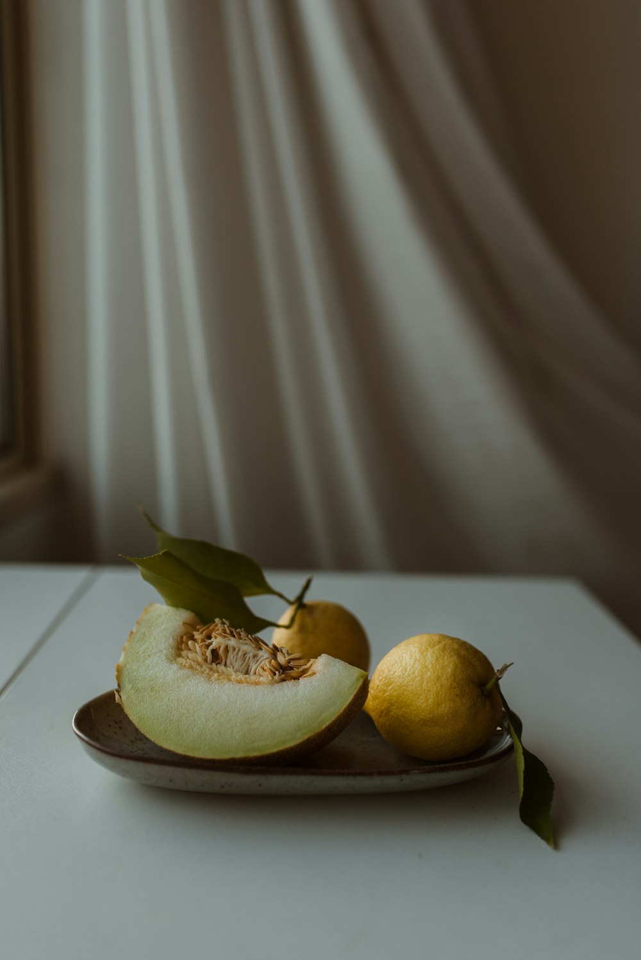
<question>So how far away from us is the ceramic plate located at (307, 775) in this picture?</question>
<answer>72.9 centimeters.</answer>
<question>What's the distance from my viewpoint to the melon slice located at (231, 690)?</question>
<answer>74.6 centimeters.</answer>
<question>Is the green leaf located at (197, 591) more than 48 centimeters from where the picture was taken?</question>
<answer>Yes.</answer>
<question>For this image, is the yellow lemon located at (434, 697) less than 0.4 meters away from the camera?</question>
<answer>No.</answer>
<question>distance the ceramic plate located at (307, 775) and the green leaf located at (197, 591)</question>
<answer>14.5 centimeters.</answer>
